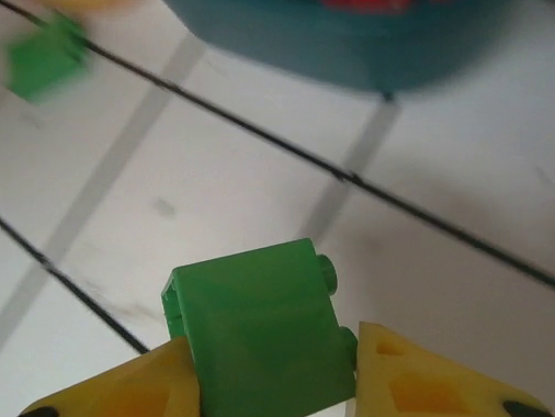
Estimate the camera's range to the studded green brick seen at [264, 338]. Give it in mm. No need to be exact.
77 millimetres
Estimate the camera's range to the spot at [388, 371]. Give it in mm. No need to be exact.
73 millimetres
Estimate the camera's range to the spot at [87, 346]. Give it in mm. No need to be exact.
179 millimetres
Estimate the camera's range to the spot at [444, 410]. Give it in mm. No need to be exact.
66 millimetres
